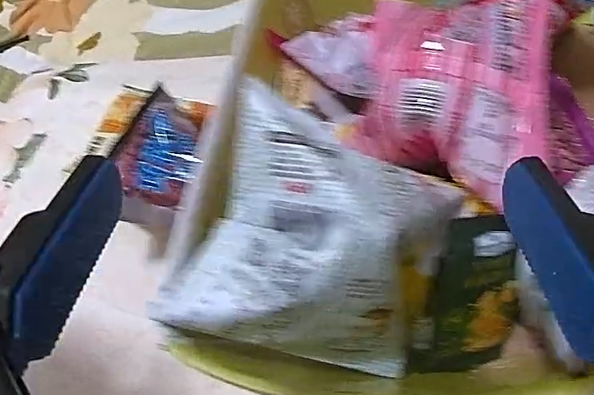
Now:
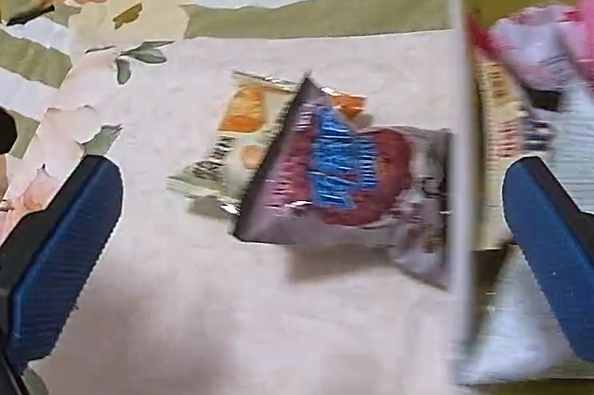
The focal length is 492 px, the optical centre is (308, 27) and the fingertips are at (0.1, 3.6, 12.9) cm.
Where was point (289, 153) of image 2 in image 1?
[128, 147]
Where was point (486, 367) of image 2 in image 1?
[168, 311]
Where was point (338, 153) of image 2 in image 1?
[165, 148]
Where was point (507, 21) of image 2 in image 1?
[315, 33]
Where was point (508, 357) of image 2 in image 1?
[185, 305]
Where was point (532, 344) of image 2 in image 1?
[207, 298]
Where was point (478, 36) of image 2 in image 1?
[280, 47]
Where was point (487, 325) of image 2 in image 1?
[180, 276]
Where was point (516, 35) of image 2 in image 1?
[322, 46]
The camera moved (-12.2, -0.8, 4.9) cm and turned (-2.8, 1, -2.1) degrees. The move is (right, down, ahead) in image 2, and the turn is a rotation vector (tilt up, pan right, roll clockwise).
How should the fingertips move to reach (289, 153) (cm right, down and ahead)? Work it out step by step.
Same point in image 1: (128, 147)
Lens distortion: too large to triangulate
Depth by eye ≈ 26.7 cm
Right of the camera ≈ -1.1 cm
Down from the camera ≈ 7.0 cm
From the fingertips = (right, down, depth) - fingertips = (-1.1, 7.0, 26.7) - (0.1, 3.6, 12.9) = (-1.2, 3.4, 13.8) cm
Between the fingers? no
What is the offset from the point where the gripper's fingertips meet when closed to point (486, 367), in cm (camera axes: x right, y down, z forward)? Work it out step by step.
Same point in image 1: (168, 311)
Lens distortion: too large to triangulate
Depth by eye ≈ 12.5 cm
Right of the camera ≈ 5.9 cm
Down from the camera ≈ 11.2 cm
From the fingertips = (right, down, depth) - fingertips = (5.9, 11.2, 12.5) - (0.1, 3.6, 12.9) = (5.8, 7.6, -0.4) cm
Between the fingers? no
